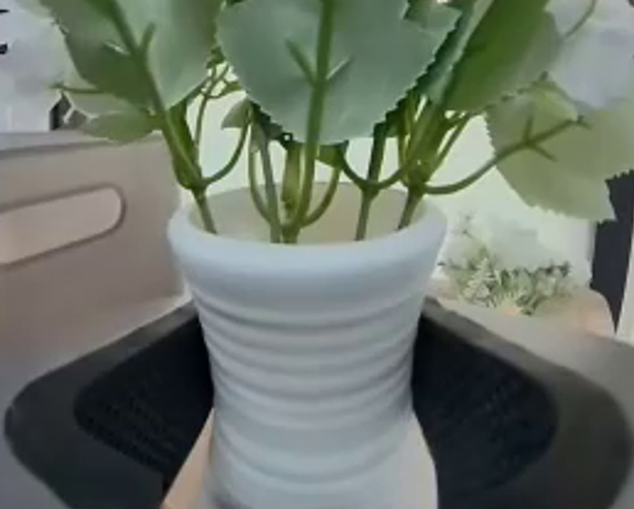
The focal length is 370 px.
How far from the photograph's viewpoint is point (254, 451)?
0.337 ft

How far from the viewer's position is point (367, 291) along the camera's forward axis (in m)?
0.074

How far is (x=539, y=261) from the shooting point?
1.363 feet

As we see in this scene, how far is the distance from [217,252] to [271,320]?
1.7cm

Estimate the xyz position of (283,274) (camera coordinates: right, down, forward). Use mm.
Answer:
(-6, 4, 69)

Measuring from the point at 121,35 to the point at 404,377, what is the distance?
0.103 metres

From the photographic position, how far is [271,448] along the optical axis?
0.100 meters

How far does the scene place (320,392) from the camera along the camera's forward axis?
8.7 centimetres

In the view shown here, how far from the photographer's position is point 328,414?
0.302ft

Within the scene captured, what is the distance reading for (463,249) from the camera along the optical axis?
441 mm

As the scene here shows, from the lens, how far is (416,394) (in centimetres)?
10.3

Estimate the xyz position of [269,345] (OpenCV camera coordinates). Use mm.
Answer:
(-10, 19, 80)

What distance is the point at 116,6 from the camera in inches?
2.09

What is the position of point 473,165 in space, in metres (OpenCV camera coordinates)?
(0.362, -0.187, 0.807)

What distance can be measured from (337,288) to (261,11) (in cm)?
5.2

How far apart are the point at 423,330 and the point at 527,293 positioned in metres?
0.372
